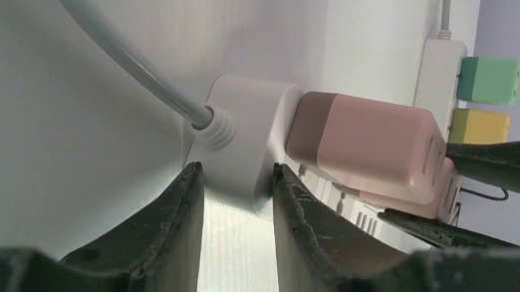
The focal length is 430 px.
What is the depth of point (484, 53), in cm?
66.2
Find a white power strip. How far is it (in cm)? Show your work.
Pixel: (443, 54)
Edge pixels: (418, 84), (455, 91)
Apparent size = √((455 − 418)² + (91 − 84)²) = 38 px
Actual size ≈ 3.3 cm
Distance from the camera = focal length × actual size / apparent size = 430 × 3.3 / 38 = 37.3 cm
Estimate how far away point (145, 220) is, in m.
0.093
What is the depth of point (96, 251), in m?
0.076
